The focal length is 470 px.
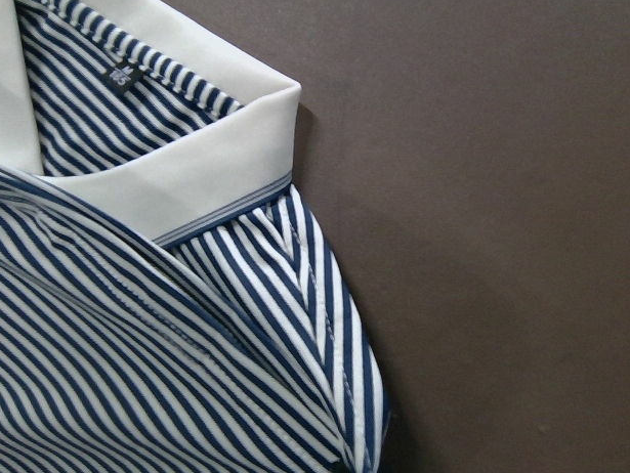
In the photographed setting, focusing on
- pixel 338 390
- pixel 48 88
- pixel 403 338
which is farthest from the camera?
pixel 48 88

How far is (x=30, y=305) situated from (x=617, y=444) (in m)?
0.24

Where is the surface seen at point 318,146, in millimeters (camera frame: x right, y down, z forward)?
(1, -38, 198)

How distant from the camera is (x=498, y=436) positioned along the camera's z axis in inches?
7.12

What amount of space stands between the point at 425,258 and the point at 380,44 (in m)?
0.09

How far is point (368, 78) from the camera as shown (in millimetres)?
196

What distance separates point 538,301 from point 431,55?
0.349 feet

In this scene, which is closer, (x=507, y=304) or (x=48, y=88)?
(x=507, y=304)

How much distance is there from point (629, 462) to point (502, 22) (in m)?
0.17

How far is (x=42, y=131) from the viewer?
21.7cm

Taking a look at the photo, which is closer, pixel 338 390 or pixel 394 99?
pixel 338 390

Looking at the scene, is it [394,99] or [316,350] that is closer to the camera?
[316,350]

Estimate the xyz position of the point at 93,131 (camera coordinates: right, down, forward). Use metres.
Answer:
(-0.098, -0.047, 0.211)

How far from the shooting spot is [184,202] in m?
0.19

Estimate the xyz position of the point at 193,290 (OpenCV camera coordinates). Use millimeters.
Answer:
(-48, 21, 187)

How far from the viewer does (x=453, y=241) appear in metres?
0.19

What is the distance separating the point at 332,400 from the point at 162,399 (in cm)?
7.0

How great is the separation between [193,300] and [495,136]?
136 millimetres

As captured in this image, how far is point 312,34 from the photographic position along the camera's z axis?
0.658ft

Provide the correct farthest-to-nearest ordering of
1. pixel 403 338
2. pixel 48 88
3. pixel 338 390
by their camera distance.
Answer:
pixel 48 88 > pixel 403 338 > pixel 338 390

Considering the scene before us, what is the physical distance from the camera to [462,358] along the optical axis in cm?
18.4

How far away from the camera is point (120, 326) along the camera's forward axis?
0.19 meters

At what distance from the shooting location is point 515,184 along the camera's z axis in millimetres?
184
